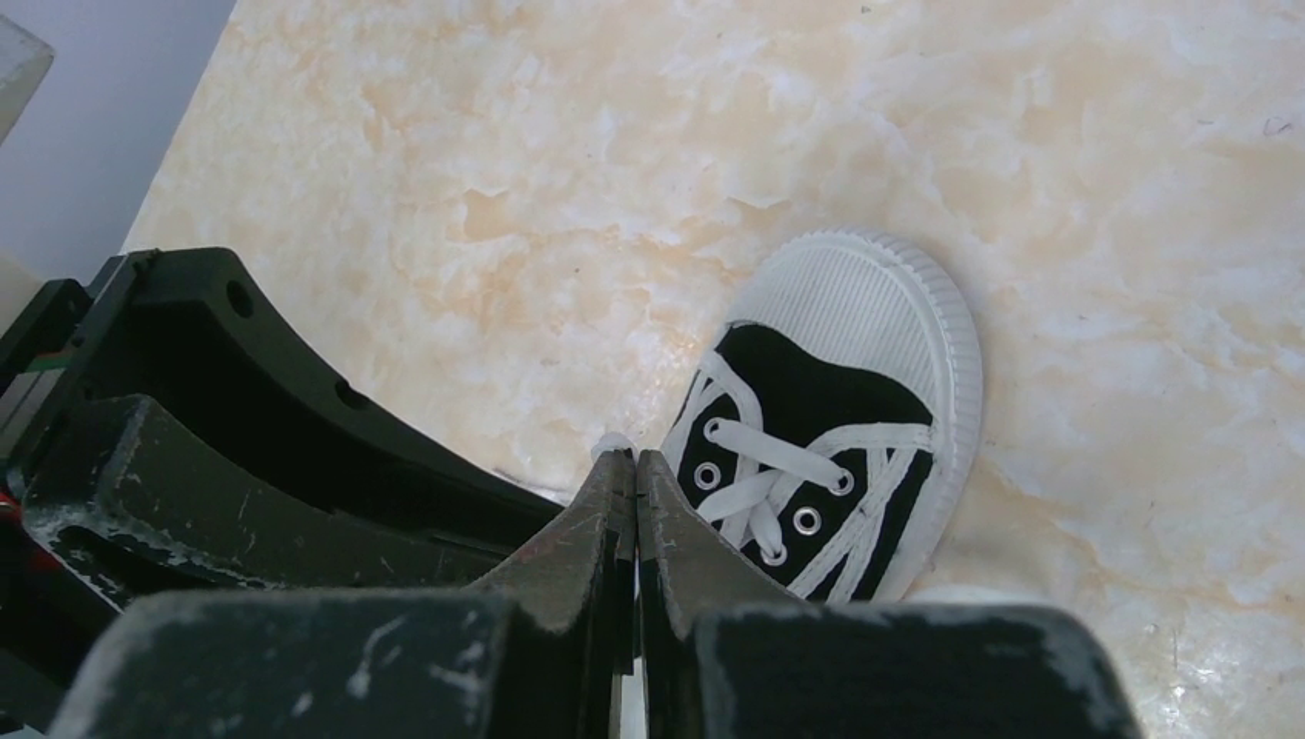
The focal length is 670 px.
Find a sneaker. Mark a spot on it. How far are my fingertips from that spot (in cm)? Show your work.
Where the fingertips would meet: pixel (634, 466), depth ≈ 14.9 cm
Sneaker: pixel (822, 439), depth ≈ 21.0 cm
Ahead = object depth − fingertip depth = 21.0 − 14.9 = 6.1 cm
Right of the fingertips ≈ 5.8 cm
Down from the fingertips ≈ 0.0 cm
Straight-line distance = √(ahead² + right² + down²) = √(6.1² + 5.8² + 0.0²) = 8.4 cm
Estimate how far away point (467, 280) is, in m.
0.346
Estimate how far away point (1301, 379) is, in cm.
19.4
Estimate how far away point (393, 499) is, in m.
0.160
